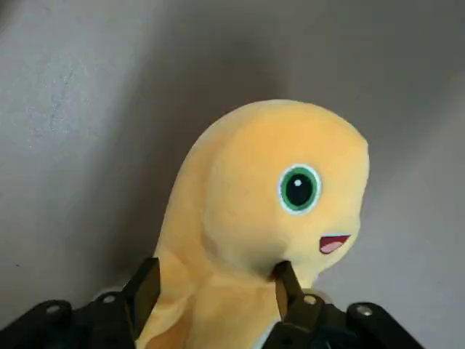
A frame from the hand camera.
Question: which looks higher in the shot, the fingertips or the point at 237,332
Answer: The fingertips.

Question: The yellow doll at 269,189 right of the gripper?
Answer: Yes.

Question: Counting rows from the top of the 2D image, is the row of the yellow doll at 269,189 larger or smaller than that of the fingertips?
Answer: Smaller.

